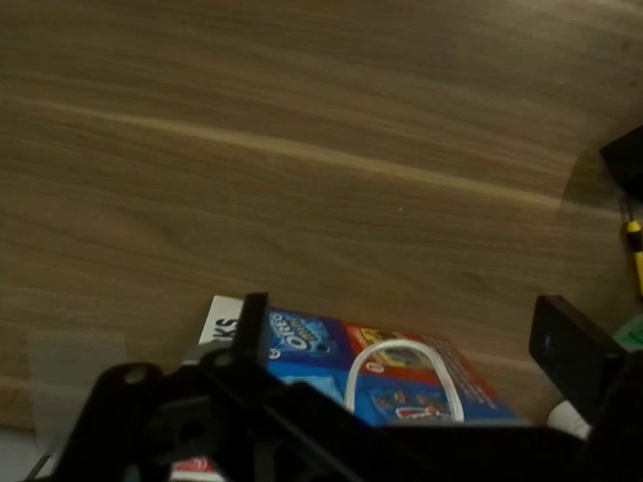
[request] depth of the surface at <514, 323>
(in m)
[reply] 0.488 m.
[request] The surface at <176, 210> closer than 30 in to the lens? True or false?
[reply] True.
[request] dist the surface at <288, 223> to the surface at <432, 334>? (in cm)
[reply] 18.1 cm.
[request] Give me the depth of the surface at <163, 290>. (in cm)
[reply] 46.4 cm.
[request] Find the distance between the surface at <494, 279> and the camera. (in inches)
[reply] 18.7 in.
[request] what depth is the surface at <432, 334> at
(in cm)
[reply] 48.8 cm.
